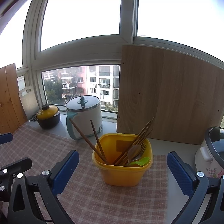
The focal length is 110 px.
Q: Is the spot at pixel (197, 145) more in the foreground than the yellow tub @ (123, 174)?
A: nope
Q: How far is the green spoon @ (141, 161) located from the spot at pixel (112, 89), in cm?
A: 43.4
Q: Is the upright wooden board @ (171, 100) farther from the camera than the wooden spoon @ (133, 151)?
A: yep
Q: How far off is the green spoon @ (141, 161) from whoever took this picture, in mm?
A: 252
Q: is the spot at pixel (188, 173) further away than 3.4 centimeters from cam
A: yep
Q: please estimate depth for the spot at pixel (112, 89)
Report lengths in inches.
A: 23.4
